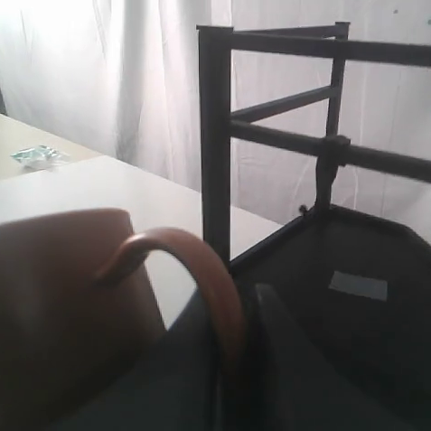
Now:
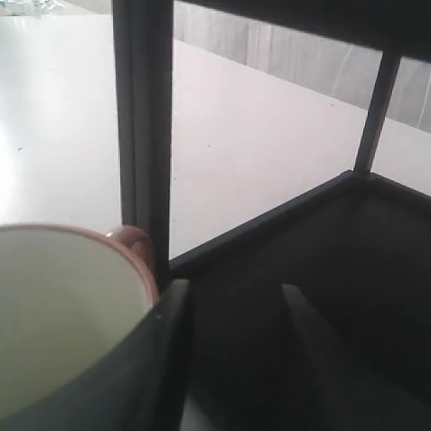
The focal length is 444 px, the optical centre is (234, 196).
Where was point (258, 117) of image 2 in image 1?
hidden
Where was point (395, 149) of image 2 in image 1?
hidden
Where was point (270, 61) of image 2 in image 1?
[243, 192]
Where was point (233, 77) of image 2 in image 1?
hidden
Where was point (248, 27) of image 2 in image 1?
hidden
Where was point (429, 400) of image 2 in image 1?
out of view
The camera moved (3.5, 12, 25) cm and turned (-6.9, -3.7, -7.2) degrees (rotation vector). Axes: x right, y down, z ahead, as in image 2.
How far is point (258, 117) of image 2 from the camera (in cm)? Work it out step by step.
In image 1: hidden, so can't triangulate
Depth ≈ 55.2 cm
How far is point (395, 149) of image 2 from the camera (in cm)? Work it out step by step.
In image 1: hidden, so can't triangulate
Depth ≈ 49.6 cm
